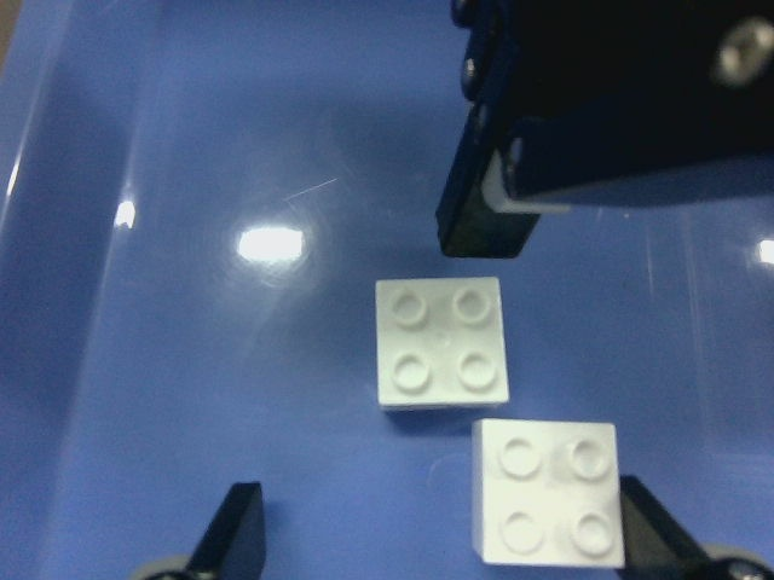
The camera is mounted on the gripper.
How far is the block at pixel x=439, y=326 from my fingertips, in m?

My estimate: 0.051 m.

